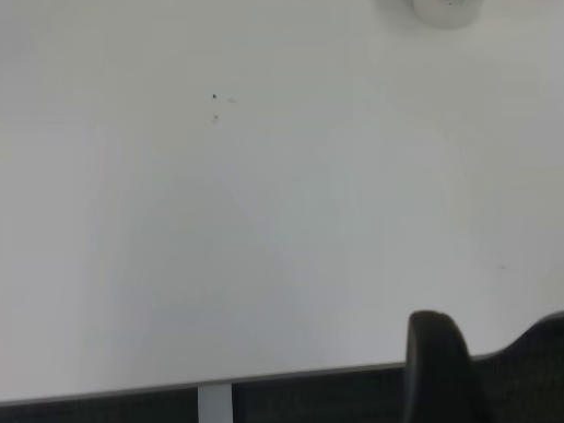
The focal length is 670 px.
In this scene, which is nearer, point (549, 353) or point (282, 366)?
point (282, 366)

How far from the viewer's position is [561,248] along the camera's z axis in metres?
0.497

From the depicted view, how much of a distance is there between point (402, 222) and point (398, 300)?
0.062 metres

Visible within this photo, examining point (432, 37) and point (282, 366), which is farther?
point (432, 37)

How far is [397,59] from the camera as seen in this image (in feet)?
1.887

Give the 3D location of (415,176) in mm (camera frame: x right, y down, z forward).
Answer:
(106, -28, 527)

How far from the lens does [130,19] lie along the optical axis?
1.986 ft

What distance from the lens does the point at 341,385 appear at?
134.9 centimetres

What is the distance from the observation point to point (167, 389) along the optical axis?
0.473 metres

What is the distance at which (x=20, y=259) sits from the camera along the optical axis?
511 millimetres

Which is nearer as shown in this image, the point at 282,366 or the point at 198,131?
the point at 282,366

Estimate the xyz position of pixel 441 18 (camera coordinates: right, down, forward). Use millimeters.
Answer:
(138, -168, 580)

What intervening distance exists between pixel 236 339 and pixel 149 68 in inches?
9.93

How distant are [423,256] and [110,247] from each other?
0.773 feet

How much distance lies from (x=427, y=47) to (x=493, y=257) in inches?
7.80

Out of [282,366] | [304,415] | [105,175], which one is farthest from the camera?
[304,415]

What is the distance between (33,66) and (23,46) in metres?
0.025

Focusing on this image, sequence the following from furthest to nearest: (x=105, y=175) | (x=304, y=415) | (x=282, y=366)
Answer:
(x=304, y=415) > (x=105, y=175) > (x=282, y=366)

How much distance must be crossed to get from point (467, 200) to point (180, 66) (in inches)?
10.51

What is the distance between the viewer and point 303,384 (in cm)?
135.2

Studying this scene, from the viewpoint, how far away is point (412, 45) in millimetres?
581

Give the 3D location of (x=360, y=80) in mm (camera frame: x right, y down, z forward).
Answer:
(67, -112, 568)

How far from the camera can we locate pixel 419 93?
560mm
